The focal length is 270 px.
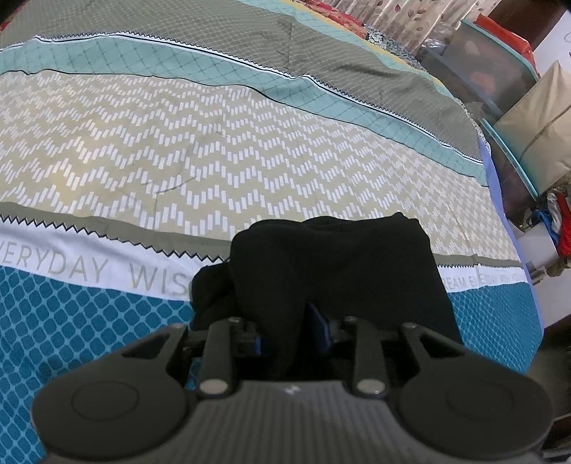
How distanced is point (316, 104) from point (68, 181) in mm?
408

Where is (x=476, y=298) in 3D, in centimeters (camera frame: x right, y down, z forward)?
(29.2, 8.5, 34.6)

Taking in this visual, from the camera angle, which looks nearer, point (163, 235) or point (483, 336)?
point (163, 235)

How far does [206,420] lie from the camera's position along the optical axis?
0.047m

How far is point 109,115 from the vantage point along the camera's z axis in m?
0.224

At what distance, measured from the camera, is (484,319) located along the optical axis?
13.00 inches

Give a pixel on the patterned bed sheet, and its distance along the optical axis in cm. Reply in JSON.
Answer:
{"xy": [214, 150], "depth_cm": 27.0}

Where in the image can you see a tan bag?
(539,125)

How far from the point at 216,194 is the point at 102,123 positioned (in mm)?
163

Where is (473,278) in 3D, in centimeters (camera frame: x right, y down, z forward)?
(29.8, 5.5, 36.7)

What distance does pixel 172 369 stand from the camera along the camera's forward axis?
6.8 centimetres

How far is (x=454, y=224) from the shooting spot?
42.7cm

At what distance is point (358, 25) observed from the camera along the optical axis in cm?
61.9

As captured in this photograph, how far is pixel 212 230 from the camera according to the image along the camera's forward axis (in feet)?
0.729

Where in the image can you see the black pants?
[332, 264]

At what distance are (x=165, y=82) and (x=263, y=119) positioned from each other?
158mm

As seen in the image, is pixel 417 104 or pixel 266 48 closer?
pixel 266 48

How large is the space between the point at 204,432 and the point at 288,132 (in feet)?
1.192

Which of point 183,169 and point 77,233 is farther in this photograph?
point 183,169

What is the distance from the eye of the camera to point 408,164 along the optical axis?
463 millimetres
